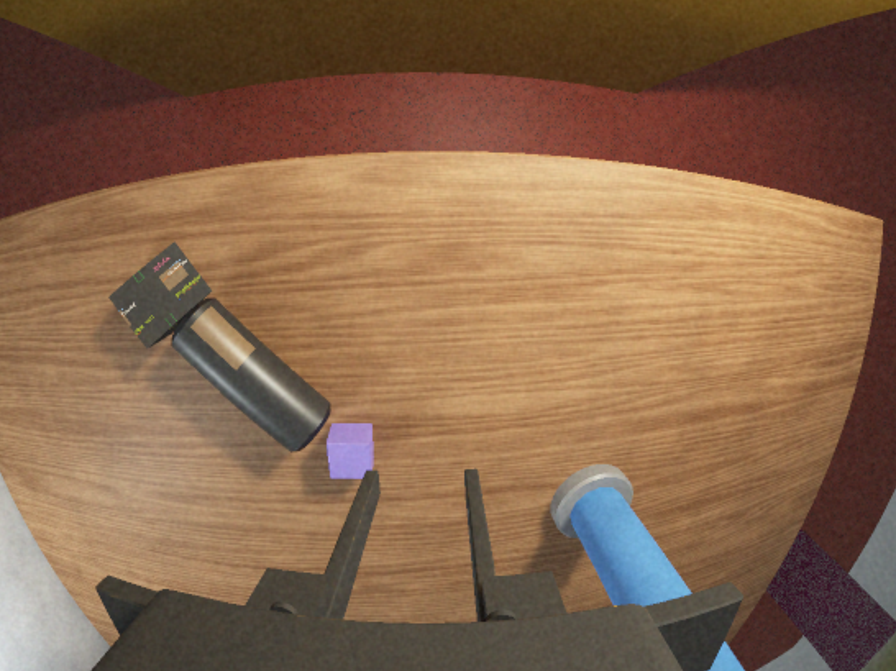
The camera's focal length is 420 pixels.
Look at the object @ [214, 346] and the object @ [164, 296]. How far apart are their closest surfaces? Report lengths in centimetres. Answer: 0.6 centimetres
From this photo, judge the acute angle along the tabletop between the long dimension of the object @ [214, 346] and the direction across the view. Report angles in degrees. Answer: 46°
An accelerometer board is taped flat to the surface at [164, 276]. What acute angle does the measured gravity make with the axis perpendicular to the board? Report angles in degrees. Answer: 36°
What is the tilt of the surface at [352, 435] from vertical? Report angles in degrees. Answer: 1°
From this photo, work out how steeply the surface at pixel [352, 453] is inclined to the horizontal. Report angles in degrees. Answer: 1°
